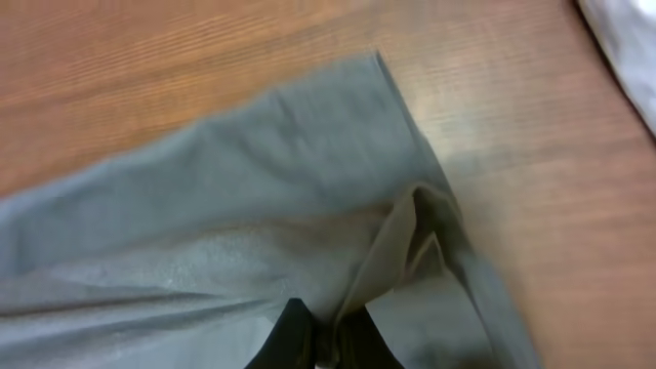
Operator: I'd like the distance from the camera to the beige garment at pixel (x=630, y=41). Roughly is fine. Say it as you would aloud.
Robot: Six inches.
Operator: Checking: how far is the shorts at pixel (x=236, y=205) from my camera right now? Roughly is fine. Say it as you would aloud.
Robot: Nine inches.
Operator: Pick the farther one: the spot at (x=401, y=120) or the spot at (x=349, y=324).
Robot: The spot at (x=401, y=120).
